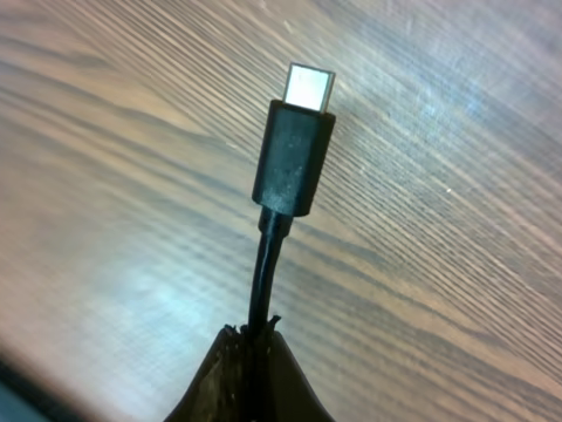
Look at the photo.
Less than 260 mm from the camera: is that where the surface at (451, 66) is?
Yes.
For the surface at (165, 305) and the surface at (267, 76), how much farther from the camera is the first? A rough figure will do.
About 32 mm.
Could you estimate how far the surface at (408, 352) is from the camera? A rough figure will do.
About 208 mm.
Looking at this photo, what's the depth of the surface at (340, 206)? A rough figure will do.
About 199 mm.
